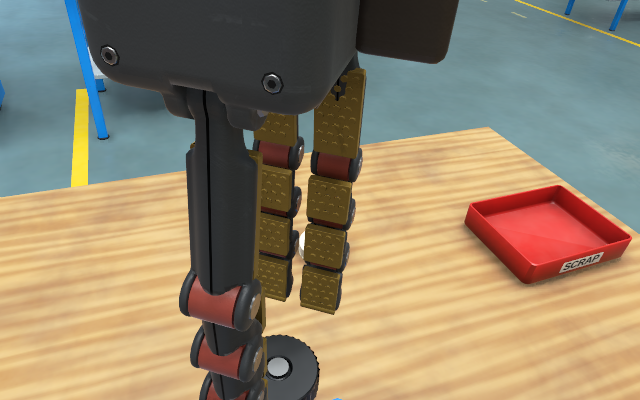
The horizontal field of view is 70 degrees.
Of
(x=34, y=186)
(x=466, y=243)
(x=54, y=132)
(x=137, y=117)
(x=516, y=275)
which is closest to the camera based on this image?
(x=516, y=275)

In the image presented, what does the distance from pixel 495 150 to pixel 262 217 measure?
72.1cm

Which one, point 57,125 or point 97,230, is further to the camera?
point 57,125

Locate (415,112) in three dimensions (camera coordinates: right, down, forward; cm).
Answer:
(61.2, -56.1, 294.2)

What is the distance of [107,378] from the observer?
42.9 cm

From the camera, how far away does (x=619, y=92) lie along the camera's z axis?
3462mm

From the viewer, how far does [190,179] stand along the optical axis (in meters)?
0.113

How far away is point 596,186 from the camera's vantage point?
236.3 centimetres

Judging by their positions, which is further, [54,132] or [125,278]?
[54,132]

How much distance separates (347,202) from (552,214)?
1.939 feet

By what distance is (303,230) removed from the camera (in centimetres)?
61.9

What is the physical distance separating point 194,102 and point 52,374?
0.440 metres

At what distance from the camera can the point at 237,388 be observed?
15.1cm

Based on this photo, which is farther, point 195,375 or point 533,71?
point 533,71

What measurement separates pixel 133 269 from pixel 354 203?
1.373 ft

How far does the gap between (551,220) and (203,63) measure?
68.5 cm

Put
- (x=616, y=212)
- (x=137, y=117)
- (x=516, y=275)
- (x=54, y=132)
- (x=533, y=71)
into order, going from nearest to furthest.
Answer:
1. (x=516, y=275)
2. (x=616, y=212)
3. (x=54, y=132)
4. (x=137, y=117)
5. (x=533, y=71)

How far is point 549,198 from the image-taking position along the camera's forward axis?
0.698m

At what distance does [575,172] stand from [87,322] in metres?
2.574

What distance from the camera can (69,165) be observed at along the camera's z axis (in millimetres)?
2206

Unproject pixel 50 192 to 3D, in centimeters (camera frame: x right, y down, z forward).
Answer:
(-38.2, -1.1, 65.0)

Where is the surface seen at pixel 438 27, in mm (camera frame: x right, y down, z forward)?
(26, -37, 99)

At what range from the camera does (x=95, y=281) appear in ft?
1.716
